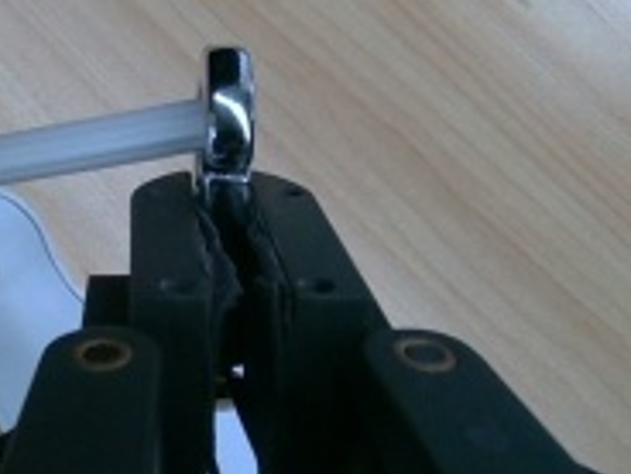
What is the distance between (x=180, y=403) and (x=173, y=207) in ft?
0.11

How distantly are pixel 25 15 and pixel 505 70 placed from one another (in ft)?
0.61

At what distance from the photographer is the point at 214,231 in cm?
10.0

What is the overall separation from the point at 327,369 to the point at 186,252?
0.02 meters

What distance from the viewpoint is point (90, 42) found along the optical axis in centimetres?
26.1

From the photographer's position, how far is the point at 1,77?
0.25 metres

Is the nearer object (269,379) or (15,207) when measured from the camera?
(269,379)

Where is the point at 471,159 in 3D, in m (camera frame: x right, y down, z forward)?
(0.057, -0.030, 0.300)

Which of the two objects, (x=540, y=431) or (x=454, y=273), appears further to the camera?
(x=454, y=273)

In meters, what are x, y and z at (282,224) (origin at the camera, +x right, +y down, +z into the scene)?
(-0.004, -0.002, 0.095)

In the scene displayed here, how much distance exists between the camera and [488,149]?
0.30m

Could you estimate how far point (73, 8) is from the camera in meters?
0.26

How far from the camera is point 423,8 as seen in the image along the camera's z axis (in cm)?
30.5

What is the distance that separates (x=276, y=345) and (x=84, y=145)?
4.6 centimetres

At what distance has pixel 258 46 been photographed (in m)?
0.28

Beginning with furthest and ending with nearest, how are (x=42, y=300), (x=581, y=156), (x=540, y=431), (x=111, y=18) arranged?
(x=581, y=156), (x=111, y=18), (x=42, y=300), (x=540, y=431)

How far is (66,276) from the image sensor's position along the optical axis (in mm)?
232

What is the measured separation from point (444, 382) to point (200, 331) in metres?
0.02

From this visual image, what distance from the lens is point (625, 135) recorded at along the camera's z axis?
32.2 cm

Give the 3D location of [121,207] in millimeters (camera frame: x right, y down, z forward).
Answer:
(-68, -10, 255)

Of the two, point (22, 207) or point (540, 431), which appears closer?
point (540, 431)

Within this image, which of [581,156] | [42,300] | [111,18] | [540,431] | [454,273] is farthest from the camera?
[581,156]
